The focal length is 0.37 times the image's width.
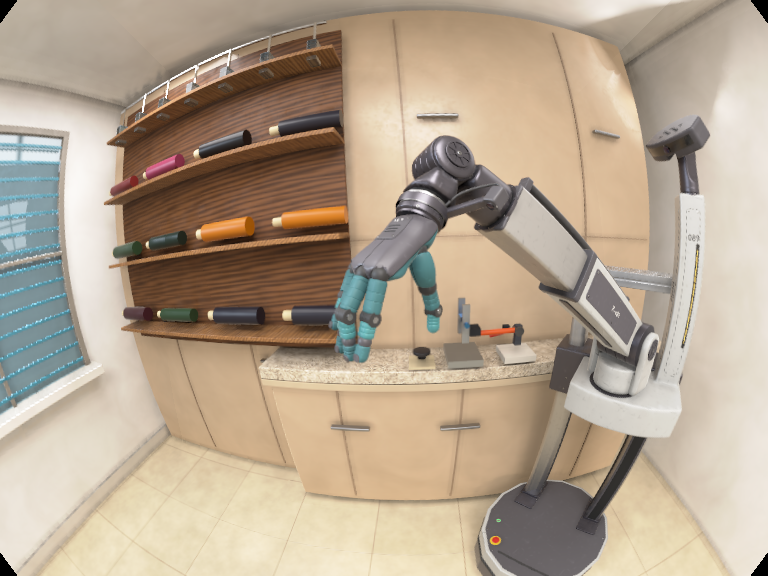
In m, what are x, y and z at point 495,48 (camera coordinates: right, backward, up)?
(0.533, -0.921, 1.144)

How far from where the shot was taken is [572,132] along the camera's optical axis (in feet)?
3.207

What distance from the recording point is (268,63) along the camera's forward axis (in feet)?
2.779

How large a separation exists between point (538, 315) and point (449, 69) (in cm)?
121.5

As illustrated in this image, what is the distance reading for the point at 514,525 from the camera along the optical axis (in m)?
0.820

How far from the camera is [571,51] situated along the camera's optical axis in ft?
2.816

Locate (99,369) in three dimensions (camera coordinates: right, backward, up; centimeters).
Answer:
(-175.7, -104.0, -50.3)

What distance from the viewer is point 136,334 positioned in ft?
4.802

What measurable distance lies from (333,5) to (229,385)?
7.212 ft

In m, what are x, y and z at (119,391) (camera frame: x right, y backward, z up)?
(-1.904, -1.282, -0.745)

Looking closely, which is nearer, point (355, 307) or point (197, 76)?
point (355, 307)

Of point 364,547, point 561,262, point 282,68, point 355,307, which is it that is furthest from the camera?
point 364,547

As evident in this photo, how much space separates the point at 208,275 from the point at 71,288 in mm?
1065

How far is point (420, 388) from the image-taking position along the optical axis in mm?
1071

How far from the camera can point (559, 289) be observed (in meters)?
0.424

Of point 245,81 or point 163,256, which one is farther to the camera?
point 163,256

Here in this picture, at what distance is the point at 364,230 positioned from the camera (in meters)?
1.176

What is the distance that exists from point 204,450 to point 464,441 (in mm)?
1879

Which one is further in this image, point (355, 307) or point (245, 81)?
point (245, 81)

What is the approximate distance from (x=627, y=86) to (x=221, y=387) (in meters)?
2.993

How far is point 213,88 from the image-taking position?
3.008 feet

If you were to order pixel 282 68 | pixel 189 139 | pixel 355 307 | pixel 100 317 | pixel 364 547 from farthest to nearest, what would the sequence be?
pixel 100 317, pixel 189 139, pixel 364 547, pixel 282 68, pixel 355 307

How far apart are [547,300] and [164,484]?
2.603m
